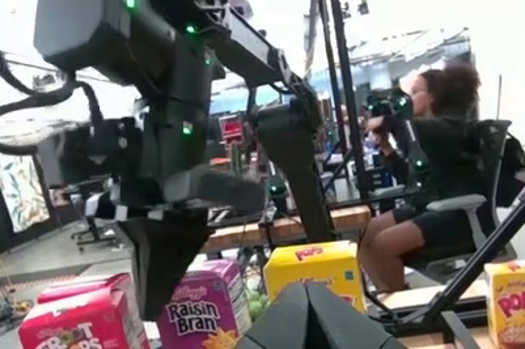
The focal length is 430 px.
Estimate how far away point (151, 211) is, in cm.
29.6
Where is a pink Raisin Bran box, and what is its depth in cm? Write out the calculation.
Position in the image: (204, 322)
Opposite edges: (160, 333), (248, 308)
Size in pixels = √((248 − 160)² + (333 − 308)²) = 91 px
Real size ≈ 7.9 cm
Depth = focal length × real size ÷ size in pixels = 430 × 7.9 ÷ 91 = 37.3 cm
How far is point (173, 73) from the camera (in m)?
0.302
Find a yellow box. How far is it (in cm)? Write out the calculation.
Position in the image: (519, 279)
Opposite edges: (516, 262), (521, 348)
Size in pixels = √((521 − 516)² + (348 − 262)²) = 86 px
Real size ≈ 12.8 cm
Depth = focal length × real size ÷ size in pixels = 430 × 12.8 ÷ 86 = 64.0 cm
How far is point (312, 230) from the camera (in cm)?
63.2
